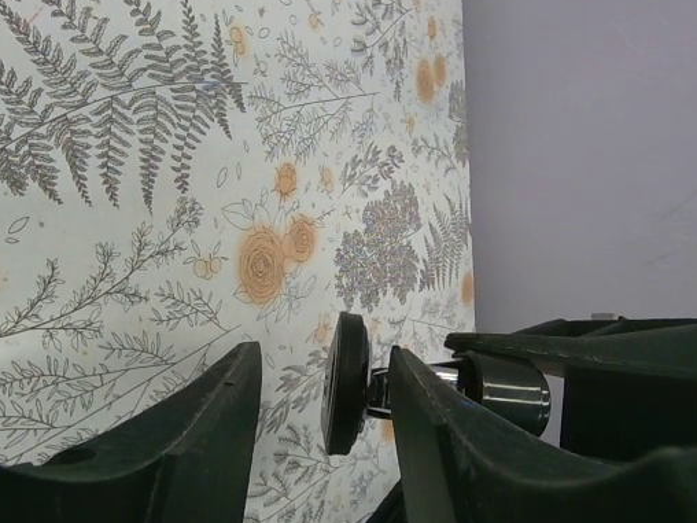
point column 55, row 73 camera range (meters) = 0.203
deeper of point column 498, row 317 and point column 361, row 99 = point column 498, row 317
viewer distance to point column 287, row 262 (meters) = 0.331
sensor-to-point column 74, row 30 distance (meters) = 0.210
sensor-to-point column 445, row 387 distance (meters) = 0.107
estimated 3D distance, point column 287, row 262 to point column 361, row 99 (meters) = 0.148
